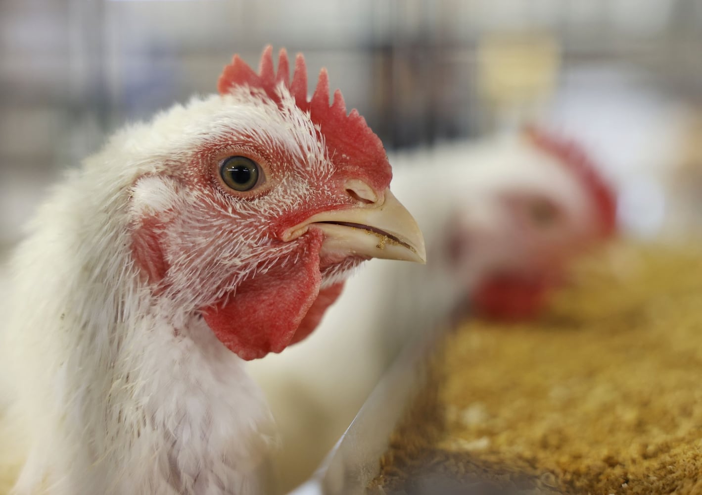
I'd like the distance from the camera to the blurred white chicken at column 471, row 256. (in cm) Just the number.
32.2
